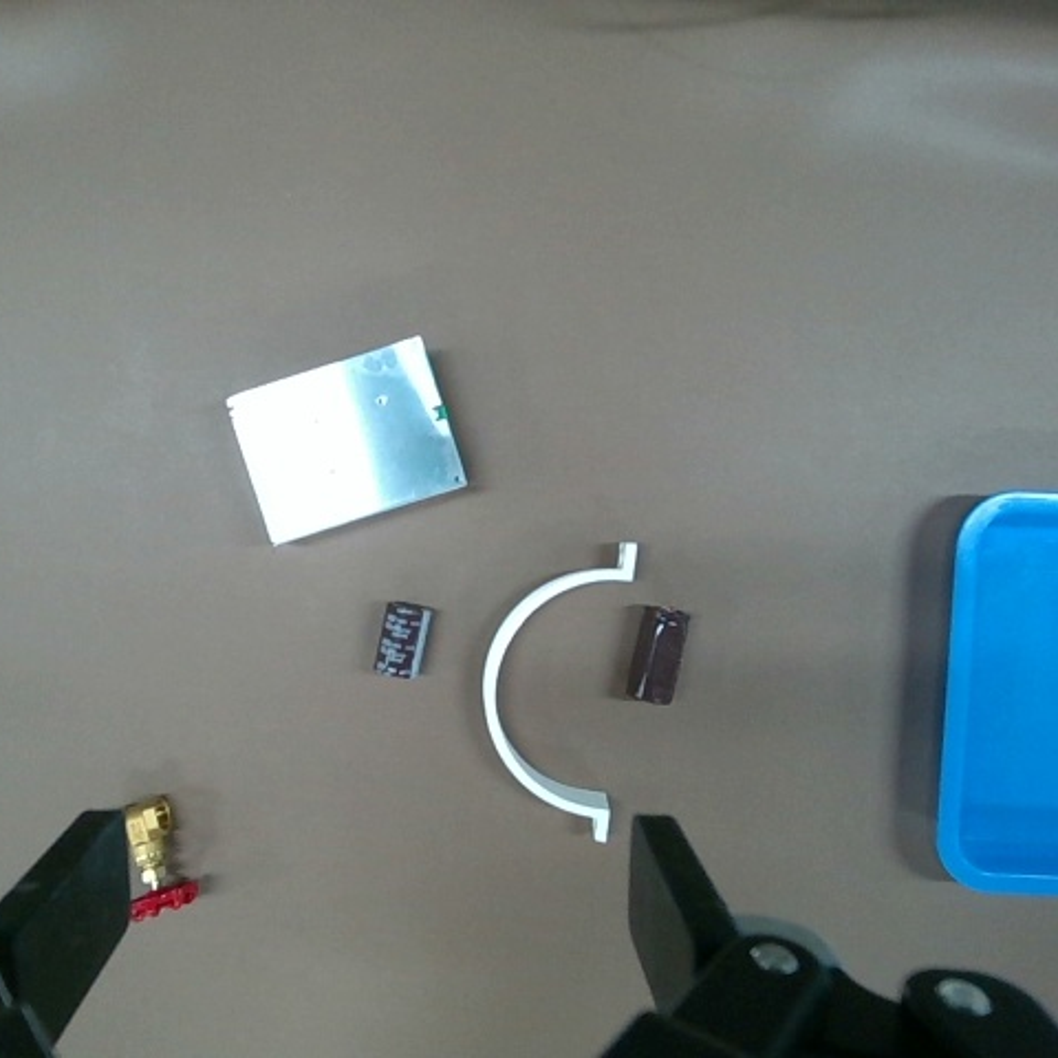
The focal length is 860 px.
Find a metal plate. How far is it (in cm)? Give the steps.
Location: (344, 441)
Edges: (250, 472), (446, 410)
Apparent size = sqrt((446 - 250)^2 + (472 - 410)^2) = 206 px
Actual size: about 12.9 cm
Depth = focal length * actual size / apparent size = 860 * 12.9 / 206 = 53.9 cm
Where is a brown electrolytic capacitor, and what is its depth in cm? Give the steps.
Location: (653, 673)
Edges: (648, 701), (666, 608)
Apparent size = sqrt((666 - 648)^2 + (701 - 608)^2) = 95 px
Actual size: about 6.2 cm
Depth = focal length * actual size / apparent size = 860 * 6.2 / 95 = 56.1 cm
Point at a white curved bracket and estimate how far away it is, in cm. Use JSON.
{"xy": [585, 803], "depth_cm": 56.6}
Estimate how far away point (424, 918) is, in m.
0.59
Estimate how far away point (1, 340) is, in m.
0.58
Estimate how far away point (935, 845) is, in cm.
58.3
